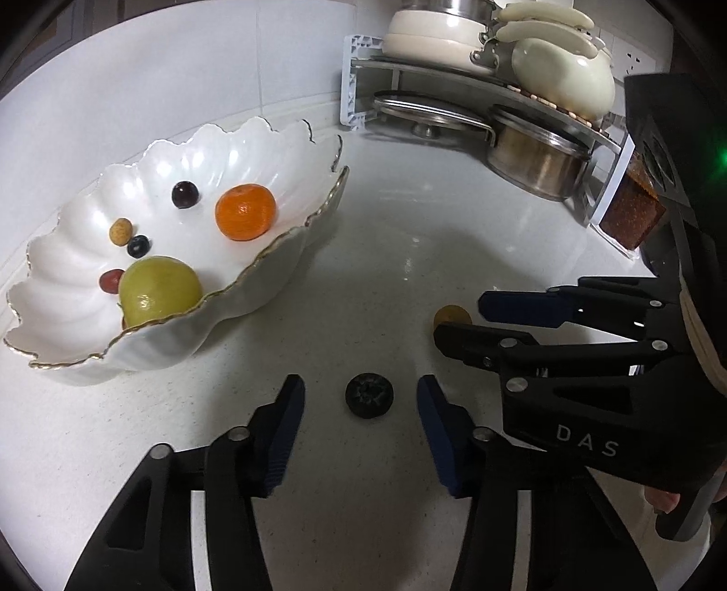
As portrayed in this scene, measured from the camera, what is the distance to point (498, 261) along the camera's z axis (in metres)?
0.21

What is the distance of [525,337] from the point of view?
0.10m

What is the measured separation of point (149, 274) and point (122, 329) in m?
0.08

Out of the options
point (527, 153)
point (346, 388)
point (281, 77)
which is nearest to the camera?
point (346, 388)

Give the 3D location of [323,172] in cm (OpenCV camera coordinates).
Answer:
(-2.6, -8.2, 17.3)

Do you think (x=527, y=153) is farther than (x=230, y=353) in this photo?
Yes

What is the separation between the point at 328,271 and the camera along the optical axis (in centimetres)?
18.8

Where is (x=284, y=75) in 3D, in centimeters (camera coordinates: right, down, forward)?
(-11.5, -32.7, 30.8)

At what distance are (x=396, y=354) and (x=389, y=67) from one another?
364 millimetres

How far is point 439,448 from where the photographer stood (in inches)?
2.83

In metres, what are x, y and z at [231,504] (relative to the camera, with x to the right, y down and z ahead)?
(-0.028, 0.044, 0.042)

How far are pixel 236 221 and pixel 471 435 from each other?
184mm

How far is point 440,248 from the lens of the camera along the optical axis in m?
0.21

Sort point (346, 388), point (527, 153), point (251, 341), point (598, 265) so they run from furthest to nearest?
1. point (527, 153)
2. point (598, 265)
3. point (251, 341)
4. point (346, 388)

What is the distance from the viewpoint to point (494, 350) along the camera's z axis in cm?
10.5

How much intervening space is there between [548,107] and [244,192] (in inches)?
13.01

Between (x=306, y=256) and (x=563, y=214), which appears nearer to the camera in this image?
(x=306, y=256)

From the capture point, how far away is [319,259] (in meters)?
0.20

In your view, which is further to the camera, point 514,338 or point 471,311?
point 471,311

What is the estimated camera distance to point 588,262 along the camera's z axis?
0.753ft

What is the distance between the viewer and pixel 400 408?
13.0 centimetres

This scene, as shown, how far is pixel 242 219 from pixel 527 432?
0.20 m

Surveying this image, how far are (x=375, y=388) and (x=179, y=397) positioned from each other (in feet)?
0.35
